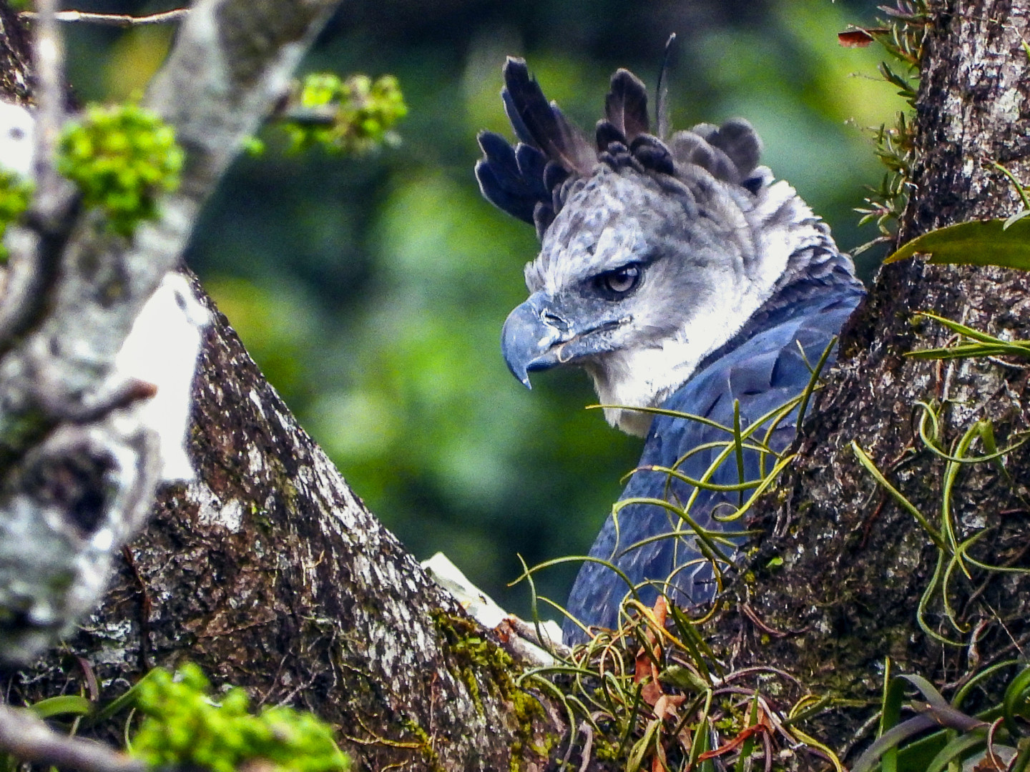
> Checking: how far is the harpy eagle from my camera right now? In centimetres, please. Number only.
106.6
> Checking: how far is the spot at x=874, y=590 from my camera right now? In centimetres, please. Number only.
57.0
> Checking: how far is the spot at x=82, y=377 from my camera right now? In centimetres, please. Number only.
41.5
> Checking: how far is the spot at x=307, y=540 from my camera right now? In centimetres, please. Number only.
60.6
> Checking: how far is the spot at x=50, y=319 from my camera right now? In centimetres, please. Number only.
41.1
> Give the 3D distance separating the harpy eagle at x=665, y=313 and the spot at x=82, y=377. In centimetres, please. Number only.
67.7
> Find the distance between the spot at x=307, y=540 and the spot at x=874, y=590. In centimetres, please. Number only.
17.9
